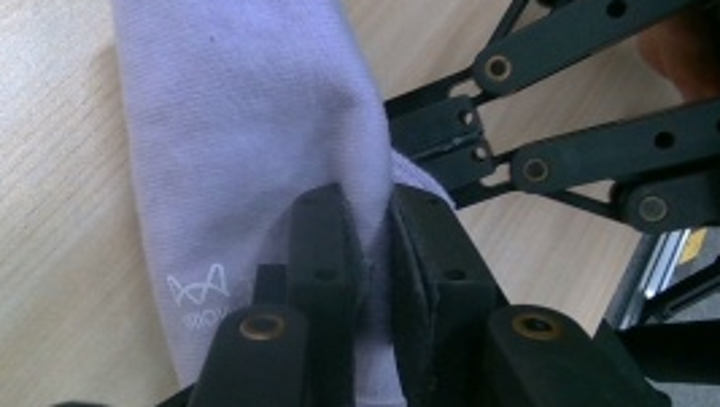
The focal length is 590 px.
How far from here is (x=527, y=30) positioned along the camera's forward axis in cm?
11.3

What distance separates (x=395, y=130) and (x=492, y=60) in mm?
23

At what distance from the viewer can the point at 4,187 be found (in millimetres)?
109

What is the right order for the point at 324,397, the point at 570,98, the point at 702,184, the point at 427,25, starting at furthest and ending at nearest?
the point at 570,98, the point at 427,25, the point at 702,184, the point at 324,397

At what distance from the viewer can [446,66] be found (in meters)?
0.17

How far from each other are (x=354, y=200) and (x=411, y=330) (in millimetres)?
22

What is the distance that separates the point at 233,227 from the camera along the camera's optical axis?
9.0 centimetres

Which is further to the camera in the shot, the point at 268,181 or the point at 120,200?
the point at 120,200

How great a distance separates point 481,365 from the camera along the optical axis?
7.3cm

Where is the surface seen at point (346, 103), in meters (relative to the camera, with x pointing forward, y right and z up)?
(0.086, -0.002, 0.015)

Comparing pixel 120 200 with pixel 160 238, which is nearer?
pixel 160 238

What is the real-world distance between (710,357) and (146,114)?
47.0 centimetres

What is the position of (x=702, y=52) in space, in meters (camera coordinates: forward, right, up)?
(0.147, 0.082, 0.036)

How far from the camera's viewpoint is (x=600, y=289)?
0.661 ft

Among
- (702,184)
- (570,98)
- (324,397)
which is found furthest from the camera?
(570,98)

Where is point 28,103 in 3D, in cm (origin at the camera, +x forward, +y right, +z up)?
(11.2, -6.7, 2.0)

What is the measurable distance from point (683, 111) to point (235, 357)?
0.309 feet

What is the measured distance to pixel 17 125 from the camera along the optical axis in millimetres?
111

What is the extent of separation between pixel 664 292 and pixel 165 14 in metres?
1.32

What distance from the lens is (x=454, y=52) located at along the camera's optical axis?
6.91 inches

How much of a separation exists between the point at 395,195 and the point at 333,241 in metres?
0.02

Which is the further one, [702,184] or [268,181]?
[702,184]

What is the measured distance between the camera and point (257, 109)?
84 mm
